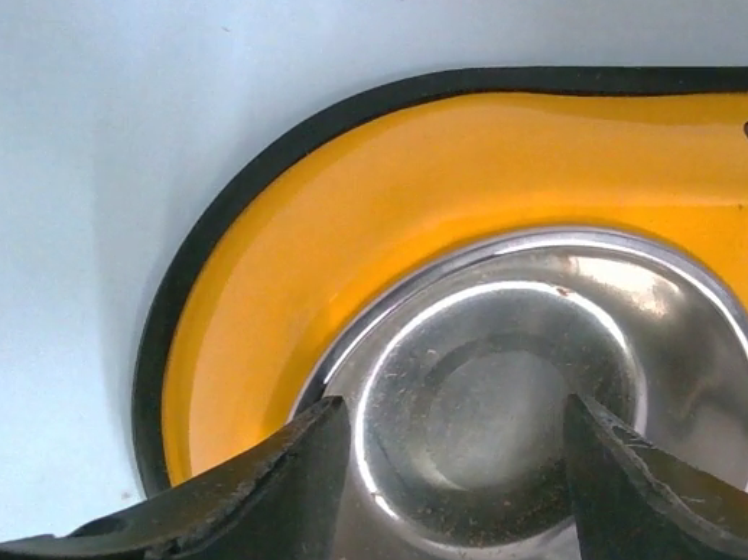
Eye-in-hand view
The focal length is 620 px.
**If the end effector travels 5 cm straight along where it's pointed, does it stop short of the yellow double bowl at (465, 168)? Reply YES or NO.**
NO

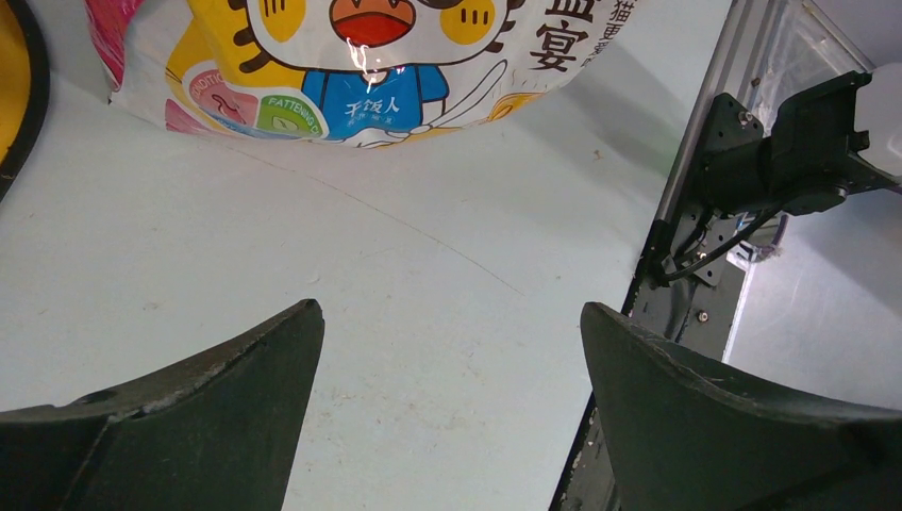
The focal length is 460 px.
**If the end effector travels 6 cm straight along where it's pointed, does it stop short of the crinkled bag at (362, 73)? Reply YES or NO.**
YES

